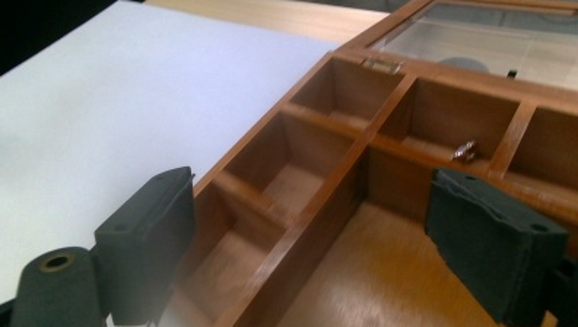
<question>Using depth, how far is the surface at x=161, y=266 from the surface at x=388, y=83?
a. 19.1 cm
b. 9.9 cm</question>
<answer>a</answer>
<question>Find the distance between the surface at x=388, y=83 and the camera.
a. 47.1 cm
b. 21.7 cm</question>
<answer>b</answer>
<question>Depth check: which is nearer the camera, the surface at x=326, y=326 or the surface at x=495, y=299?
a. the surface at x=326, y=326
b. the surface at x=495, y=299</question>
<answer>b</answer>
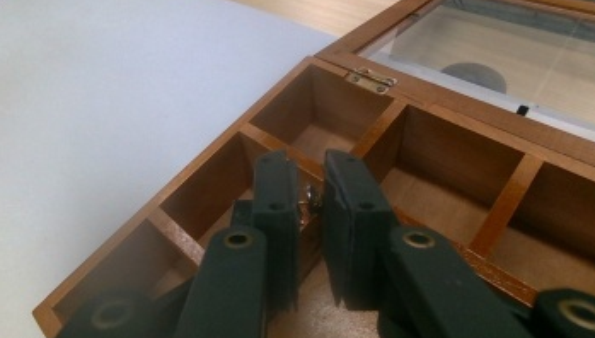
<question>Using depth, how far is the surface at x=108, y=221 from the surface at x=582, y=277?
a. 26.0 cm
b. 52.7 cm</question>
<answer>a</answer>
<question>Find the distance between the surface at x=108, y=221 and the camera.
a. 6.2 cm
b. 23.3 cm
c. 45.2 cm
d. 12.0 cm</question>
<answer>b</answer>
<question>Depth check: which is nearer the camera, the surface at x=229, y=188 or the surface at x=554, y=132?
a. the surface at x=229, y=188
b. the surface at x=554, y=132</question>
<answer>b</answer>
